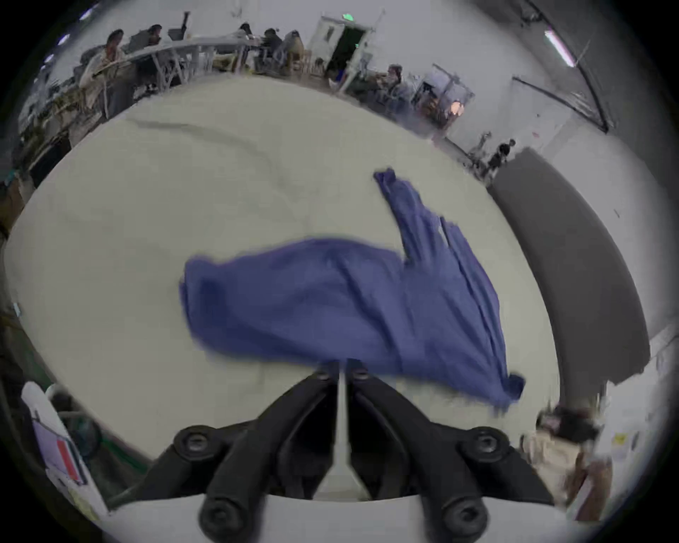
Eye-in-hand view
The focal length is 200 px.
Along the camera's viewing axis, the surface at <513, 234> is 87.8cm out.
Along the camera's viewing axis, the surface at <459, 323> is 29.9cm out.
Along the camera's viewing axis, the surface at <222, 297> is 19.2cm out.
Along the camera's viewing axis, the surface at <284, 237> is 27.1cm out.
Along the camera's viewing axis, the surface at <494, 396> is 25.0cm out.
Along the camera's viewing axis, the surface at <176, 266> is 19.0cm out.
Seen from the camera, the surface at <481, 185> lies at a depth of 114.7cm.
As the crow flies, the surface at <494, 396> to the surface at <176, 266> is 53.8cm.
